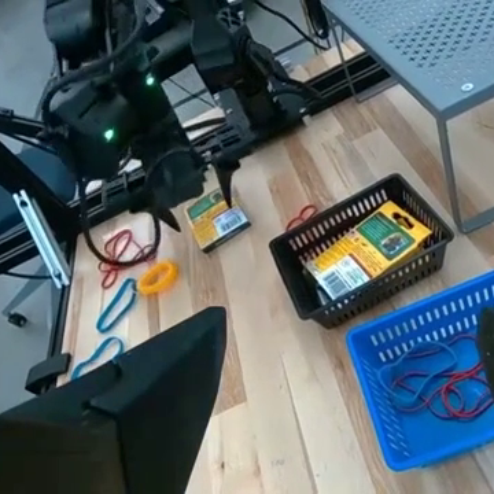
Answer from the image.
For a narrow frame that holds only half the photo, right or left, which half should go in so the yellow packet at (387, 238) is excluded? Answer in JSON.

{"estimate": "left"}

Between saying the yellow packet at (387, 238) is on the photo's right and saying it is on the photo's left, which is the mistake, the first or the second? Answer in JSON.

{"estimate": "the second"}

